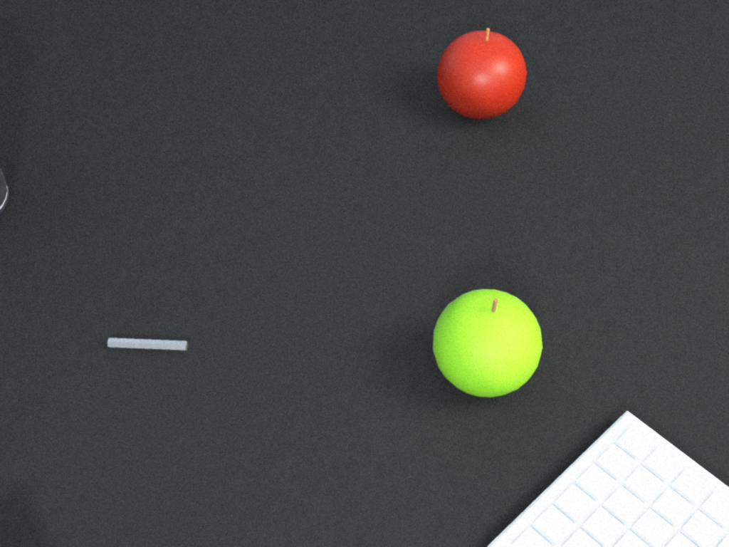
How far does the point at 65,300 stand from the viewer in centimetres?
60.8

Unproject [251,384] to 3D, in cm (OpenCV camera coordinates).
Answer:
(-7.1, 7.0, 56.6)

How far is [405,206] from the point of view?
677 mm

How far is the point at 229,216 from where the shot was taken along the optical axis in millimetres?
666

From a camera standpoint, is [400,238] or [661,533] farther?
[400,238]

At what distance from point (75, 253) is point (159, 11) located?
1.027 ft

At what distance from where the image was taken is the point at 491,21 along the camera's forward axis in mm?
848

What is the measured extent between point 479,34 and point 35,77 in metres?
0.378

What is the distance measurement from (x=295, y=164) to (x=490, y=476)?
0.983ft

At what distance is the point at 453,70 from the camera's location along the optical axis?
2.328 feet

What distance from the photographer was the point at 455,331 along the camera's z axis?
1.740ft

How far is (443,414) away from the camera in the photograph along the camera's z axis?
0.554 m

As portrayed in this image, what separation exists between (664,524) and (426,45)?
48.6 cm

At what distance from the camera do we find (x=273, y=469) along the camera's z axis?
1.726 ft

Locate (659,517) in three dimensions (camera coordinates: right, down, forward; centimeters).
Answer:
(16.1, 13.3, 49.3)

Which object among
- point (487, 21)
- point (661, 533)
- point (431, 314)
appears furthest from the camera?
point (487, 21)

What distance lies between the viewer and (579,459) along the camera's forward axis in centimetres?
52.0

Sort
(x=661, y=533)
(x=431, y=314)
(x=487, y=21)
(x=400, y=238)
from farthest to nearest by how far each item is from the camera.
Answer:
(x=487, y=21) → (x=400, y=238) → (x=431, y=314) → (x=661, y=533)

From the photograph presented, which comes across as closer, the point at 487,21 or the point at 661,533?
the point at 661,533

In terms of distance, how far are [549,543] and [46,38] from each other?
2.029 feet

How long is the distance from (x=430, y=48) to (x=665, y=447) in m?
0.436

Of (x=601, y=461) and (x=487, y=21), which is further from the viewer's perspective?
(x=487, y=21)

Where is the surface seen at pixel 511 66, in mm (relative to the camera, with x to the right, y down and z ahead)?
(115, -162, 705)
